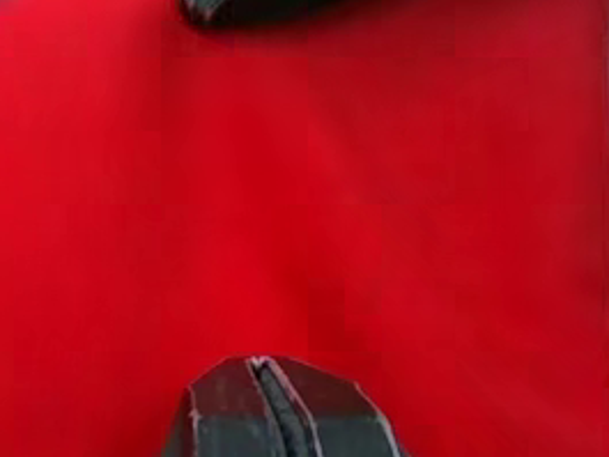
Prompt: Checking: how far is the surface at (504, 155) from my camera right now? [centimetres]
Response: 14.7 cm

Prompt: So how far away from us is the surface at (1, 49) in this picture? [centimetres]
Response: 14.3 cm

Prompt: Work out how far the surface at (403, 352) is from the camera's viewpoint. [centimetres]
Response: 11.1 cm

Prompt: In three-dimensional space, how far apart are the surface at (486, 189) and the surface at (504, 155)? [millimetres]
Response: 10 mm

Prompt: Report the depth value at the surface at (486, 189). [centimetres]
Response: 13.9 cm

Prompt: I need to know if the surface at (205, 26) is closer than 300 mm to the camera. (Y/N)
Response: Y

